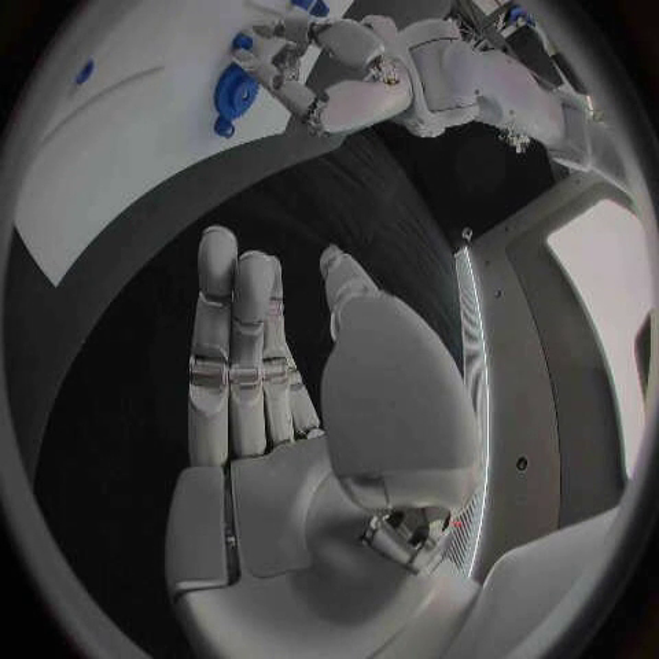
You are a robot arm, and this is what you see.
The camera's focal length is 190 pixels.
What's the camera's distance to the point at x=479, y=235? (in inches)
The point at x=479, y=235 sits about 82.6 inches away.
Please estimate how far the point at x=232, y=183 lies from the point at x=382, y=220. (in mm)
Close to 1308 millimeters.
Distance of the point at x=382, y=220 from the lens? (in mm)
Depth: 1320 millimeters.
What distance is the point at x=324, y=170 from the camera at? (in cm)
It's 108.2 centimeters away.
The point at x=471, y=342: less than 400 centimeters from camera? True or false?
true
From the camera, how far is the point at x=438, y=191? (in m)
Depth: 2.007 meters.
